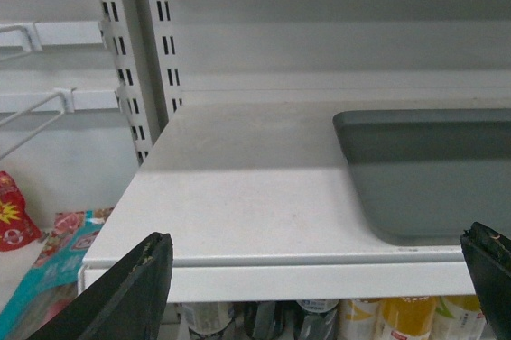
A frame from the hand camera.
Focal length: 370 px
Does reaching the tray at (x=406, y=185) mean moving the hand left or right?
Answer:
Easy: right.
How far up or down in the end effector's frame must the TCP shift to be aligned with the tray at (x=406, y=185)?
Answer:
Shift 14.3 cm down.
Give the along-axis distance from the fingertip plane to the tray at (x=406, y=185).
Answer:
I'd say 22.9 cm.
